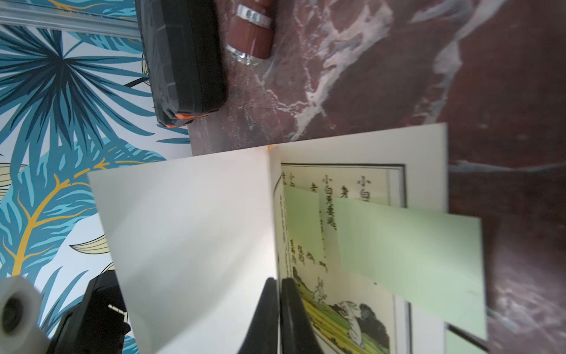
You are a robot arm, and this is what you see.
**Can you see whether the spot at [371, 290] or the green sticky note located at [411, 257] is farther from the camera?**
The spot at [371, 290], it's more distant.

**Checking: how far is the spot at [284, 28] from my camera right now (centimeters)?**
I'd say 16.8 cm.

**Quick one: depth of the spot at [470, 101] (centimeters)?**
About 8.2 cm from the camera.

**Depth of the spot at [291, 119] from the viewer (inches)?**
Around 7.1 in.

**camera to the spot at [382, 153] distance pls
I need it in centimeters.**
It's about 11.5 cm away.

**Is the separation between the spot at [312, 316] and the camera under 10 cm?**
No

